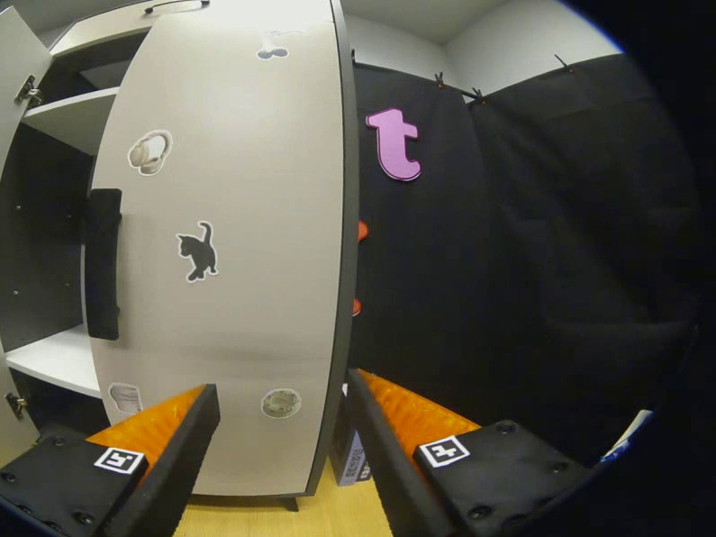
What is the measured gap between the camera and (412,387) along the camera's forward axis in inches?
32.00

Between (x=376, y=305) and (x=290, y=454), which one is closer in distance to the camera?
(x=290, y=454)

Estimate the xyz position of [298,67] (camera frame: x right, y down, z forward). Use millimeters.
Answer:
(-46, -258, 244)

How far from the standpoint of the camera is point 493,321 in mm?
857

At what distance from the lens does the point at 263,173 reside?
238mm

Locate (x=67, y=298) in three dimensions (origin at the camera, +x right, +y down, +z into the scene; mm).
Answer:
(-540, 76, 329)

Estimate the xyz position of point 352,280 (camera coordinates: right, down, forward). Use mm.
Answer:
(-5, 13, 280)

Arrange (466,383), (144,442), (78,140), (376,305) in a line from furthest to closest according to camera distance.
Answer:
(466,383), (376,305), (78,140), (144,442)

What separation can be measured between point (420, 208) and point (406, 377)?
0.554 m

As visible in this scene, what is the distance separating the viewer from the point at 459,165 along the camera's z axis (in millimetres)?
857

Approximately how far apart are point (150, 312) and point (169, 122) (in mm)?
216

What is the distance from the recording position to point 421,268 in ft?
2.636

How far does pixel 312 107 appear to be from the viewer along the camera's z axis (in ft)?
0.830

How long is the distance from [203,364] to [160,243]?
0.138 m

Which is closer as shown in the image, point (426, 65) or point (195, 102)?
point (195, 102)

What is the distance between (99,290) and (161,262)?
0.216 ft

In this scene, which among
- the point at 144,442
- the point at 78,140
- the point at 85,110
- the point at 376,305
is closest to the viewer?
the point at 144,442

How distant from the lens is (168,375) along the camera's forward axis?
219 millimetres

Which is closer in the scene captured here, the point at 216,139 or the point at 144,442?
the point at 144,442

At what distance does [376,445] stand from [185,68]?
15.57 inches

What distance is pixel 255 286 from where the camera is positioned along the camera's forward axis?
0.243m

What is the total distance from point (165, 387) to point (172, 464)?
0.218 meters

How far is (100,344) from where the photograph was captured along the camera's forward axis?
0.191 m
